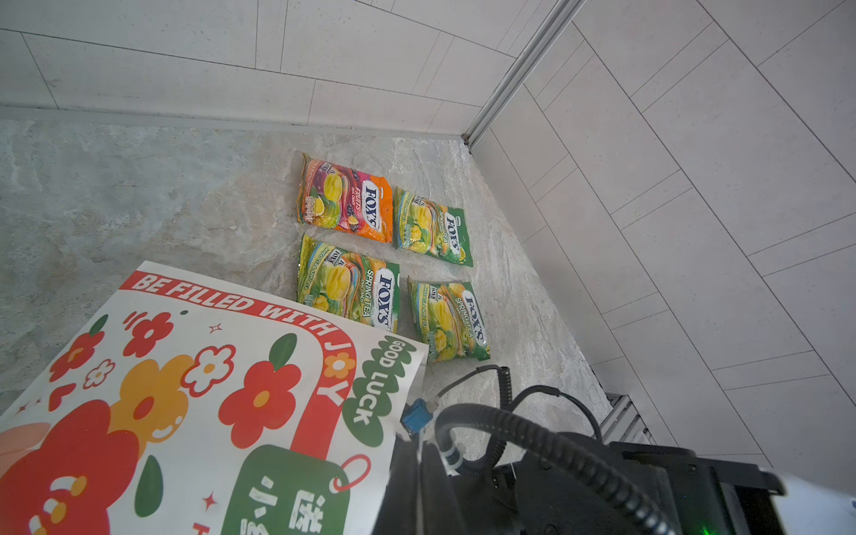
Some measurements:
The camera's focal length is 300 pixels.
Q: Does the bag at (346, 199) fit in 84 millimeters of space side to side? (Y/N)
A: N
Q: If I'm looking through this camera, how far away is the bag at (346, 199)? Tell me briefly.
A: Somewhere near 500 millimeters.
